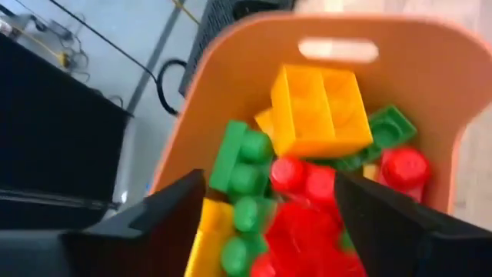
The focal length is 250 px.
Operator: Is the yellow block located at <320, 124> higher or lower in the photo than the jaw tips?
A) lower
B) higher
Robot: B) higher
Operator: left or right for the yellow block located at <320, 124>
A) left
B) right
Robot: B) right
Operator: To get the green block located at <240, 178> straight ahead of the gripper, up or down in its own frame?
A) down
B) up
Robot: A) down
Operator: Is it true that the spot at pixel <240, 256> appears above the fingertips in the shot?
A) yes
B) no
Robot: B) no
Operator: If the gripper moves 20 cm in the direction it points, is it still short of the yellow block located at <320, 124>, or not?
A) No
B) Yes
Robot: A) No
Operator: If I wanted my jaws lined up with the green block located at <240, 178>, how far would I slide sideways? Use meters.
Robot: left by 0.017 m
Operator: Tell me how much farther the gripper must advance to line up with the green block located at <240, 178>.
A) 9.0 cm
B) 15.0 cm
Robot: A) 9.0 cm
